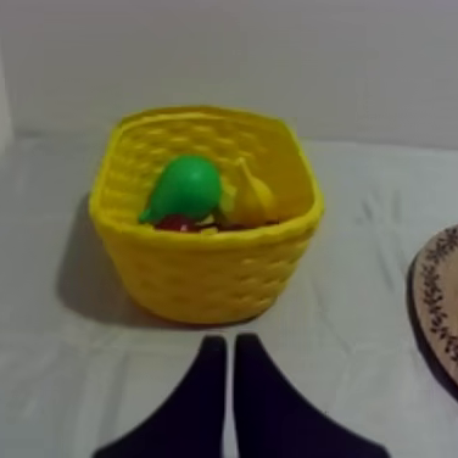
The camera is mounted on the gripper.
A straight line from the banana at [251, 195] to the green pear at [185, 189] would be 0.066 m long.
The yellow basket at [200, 274] is roughly 0.185 m across.
The span of the green pear at [185, 189] from edge to edge is 0.070 m.
